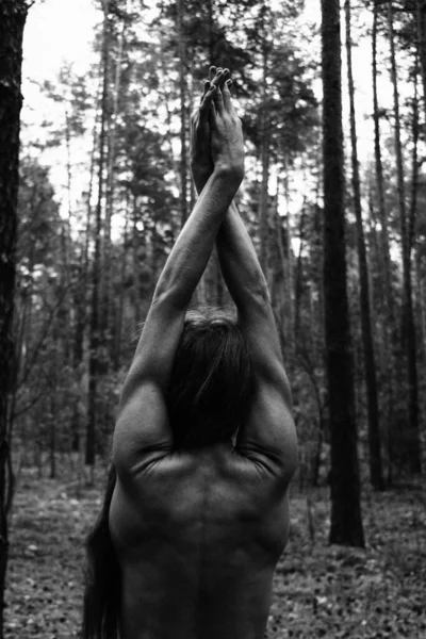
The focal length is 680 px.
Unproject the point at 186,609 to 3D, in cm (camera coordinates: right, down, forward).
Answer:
(-6, 63, 148)

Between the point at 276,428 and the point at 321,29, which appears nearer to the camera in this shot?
the point at 276,428

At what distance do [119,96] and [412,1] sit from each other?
14.4 meters

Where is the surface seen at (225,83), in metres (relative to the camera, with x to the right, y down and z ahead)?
(0.03, -0.63, 1.81)

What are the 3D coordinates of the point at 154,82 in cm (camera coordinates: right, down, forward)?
(-171, -700, 2000)

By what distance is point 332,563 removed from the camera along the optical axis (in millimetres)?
8570

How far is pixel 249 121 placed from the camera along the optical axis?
1427cm

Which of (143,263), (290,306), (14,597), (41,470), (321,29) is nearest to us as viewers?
(14,597)

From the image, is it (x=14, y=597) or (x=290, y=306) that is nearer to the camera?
(x=14, y=597)

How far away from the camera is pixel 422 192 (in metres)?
25.3

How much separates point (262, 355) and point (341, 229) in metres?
7.96

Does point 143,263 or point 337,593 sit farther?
point 143,263

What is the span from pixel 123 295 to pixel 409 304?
15.6 metres

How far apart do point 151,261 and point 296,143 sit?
48.1 ft

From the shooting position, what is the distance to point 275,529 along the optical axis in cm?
152

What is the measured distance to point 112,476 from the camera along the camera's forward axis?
5.54 feet

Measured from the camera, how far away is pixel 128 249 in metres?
29.8

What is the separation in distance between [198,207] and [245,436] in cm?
56

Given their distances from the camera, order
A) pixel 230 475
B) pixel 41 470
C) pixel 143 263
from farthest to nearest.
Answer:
pixel 143 263 > pixel 41 470 > pixel 230 475

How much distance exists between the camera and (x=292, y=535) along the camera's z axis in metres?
11.0

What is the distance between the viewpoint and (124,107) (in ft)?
72.3

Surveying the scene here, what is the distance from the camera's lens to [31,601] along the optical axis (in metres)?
7.24

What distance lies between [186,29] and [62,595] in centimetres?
958
